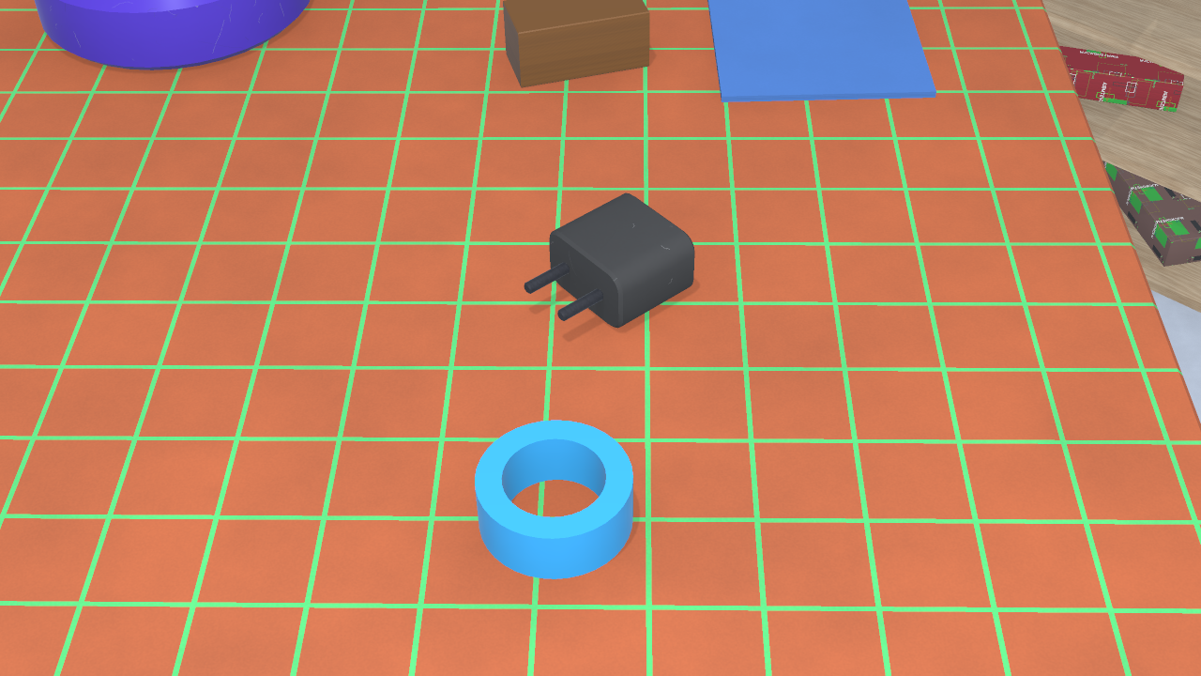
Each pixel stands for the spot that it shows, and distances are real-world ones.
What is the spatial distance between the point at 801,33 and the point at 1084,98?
1130 mm

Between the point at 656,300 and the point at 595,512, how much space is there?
0.111 m

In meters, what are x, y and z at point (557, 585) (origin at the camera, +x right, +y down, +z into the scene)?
(-0.013, 0.075, 0.461)

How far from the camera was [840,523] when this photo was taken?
1.566 feet

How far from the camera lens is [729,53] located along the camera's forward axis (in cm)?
67.0

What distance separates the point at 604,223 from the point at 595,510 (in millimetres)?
129

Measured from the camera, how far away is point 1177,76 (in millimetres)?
1675

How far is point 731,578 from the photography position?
0.462 m

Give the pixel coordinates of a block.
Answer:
[574, 38]

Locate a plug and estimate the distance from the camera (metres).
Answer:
(618, 261), 0.532 metres

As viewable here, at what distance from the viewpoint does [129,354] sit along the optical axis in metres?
0.538

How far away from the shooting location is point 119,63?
2.185ft

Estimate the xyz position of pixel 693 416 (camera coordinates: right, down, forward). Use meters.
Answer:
(0.031, 0.026, 0.512)

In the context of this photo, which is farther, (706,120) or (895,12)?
(895,12)

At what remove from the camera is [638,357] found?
533 millimetres

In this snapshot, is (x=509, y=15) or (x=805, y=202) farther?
(x=509, y=15)

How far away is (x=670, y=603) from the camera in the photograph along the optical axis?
455mm

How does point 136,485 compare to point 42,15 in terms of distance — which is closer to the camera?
point 136,485

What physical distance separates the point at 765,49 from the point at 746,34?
1.5 centimetres
